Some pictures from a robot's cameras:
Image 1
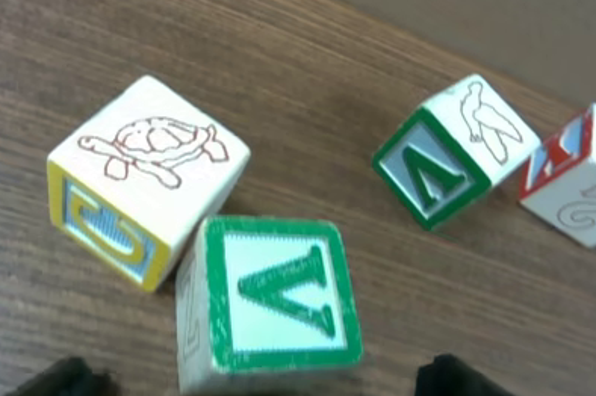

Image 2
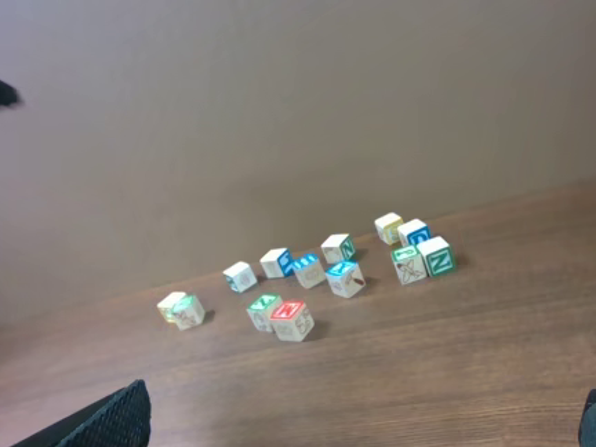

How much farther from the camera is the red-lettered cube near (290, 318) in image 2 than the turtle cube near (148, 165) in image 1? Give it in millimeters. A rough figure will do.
353
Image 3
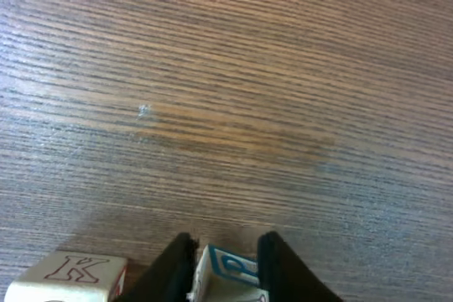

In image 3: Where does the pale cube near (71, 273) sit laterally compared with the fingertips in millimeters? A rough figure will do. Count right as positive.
-55
